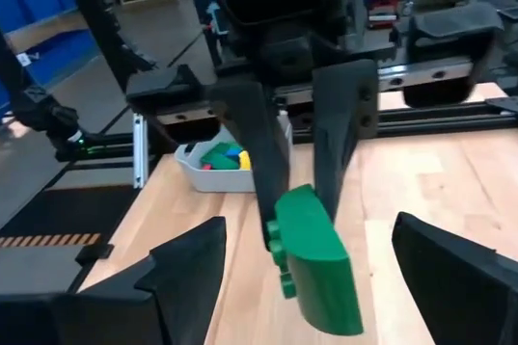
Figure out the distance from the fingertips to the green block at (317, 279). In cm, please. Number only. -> 1.9
